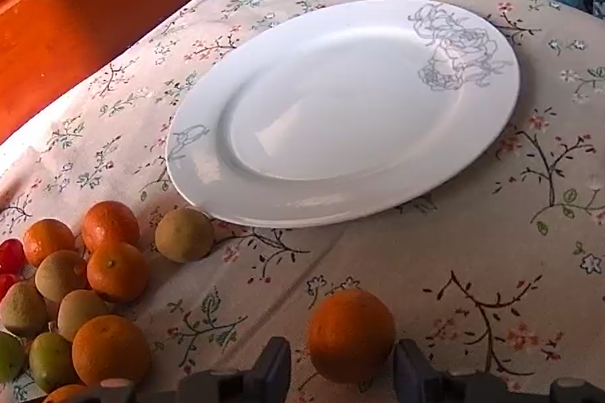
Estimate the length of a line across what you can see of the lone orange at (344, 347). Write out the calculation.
True span ≈ 3.0 cm
Edge pixels: (332, 382), (366, 291)
Span in the image = sqrt((366 - 332)^2 + (382 - 291)^2) = 97 px
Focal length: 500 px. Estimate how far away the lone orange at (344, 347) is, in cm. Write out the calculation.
Distance = focal length * true span / span in the image = 500 * 3.0 / 97 = 15.5 cm
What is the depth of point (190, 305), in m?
0.22
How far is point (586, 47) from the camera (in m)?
0.26
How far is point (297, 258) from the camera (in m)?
0.22
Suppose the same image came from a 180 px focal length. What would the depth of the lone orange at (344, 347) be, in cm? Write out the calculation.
Distance = focal length * true span / span in the image = 180 * 3.0 / 97 = 5.6 cm
